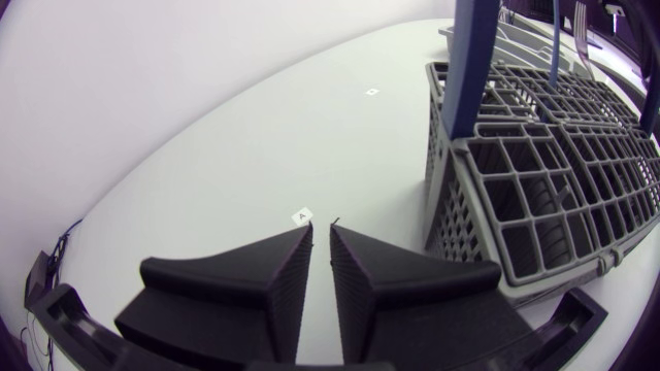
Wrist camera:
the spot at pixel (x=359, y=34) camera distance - 60.7 centimeters.
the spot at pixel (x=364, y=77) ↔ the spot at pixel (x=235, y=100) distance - 27.0 centimeters.
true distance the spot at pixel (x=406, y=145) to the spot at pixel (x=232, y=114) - 32.3 centimeters.
